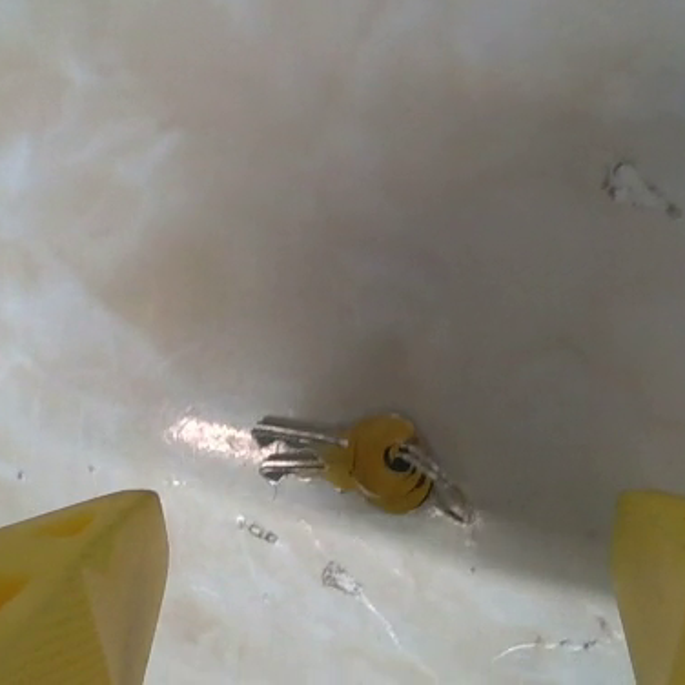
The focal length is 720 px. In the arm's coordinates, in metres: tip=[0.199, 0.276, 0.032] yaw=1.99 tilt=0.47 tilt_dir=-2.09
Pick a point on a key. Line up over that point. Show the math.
Key: at (359, 461)
Going straight down, the gripper lands at: (430, 461)
Error right in the picture ≈ -0.012 m
Error up in the picture ≈ -0.001 m
Picture right, in the arm's axes = (cos(yaw), sin(yaw)) = (cos(1.99), sin(1.99)) = (-0.407, 0.913)
Picture up, in the arm's axes = (-sin(yaw), cos(yaw)) = (-0.913, -0.407)
Move = error right · picture right + error up · picture up = -0.012 · (-0.407, 0.913) + (-0.001) · (-0.913, -0.407) = (0.006, -0.011) m
New position = tip + move = (0.199, 0.276) + (0.006, -0.011) = (0.205, 0.265) m
Distance to move = √(0.006² + (-0.011)²) = 0.013 m
Lined up before the move (within 0.02 m)? 0.013 < 0.02, so yes
